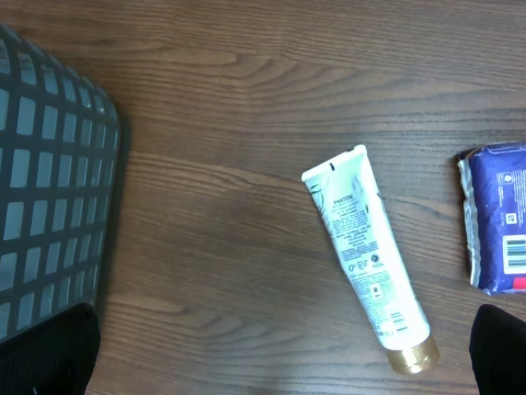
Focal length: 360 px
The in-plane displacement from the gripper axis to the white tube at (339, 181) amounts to 2.3 in to the right and 2.6 in down.
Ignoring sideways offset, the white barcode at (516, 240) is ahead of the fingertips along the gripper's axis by 7.2 in.
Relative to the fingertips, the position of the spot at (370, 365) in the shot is lower.
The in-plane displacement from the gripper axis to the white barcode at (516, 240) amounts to 7.9 in to the right and 3.6 in down.
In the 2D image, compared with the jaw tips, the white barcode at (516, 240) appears higher.
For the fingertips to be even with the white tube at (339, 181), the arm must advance 9.8 in.
